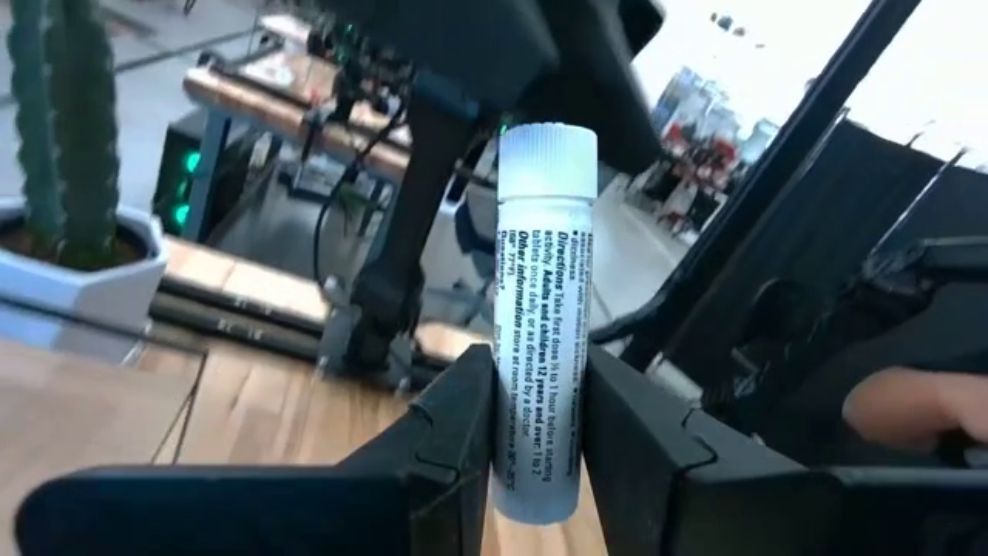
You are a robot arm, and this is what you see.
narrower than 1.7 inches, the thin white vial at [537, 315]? yep
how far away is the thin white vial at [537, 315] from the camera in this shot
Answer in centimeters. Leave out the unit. 9.0
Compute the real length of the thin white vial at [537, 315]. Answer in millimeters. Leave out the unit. 73
